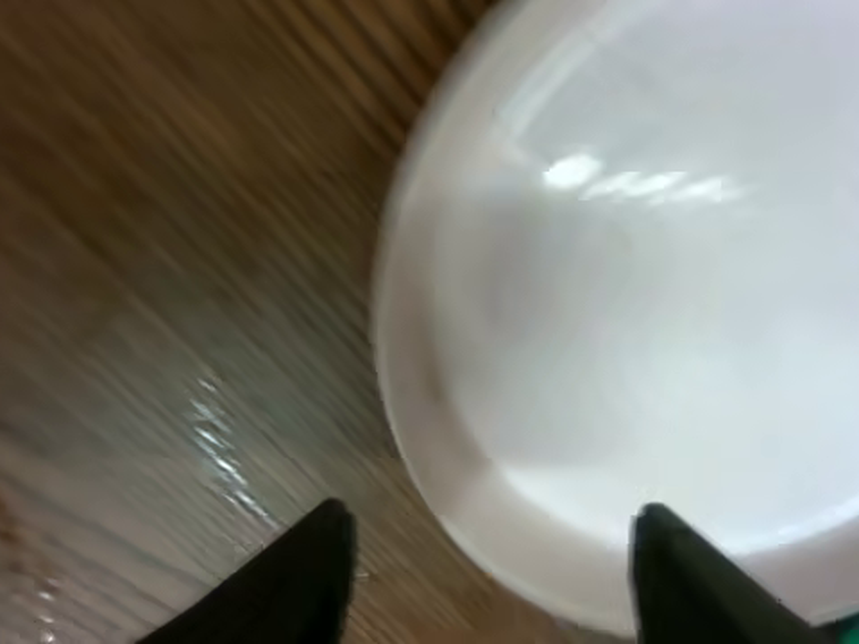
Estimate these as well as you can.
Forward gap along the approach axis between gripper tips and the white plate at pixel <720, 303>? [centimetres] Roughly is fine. 7
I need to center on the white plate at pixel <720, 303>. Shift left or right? right
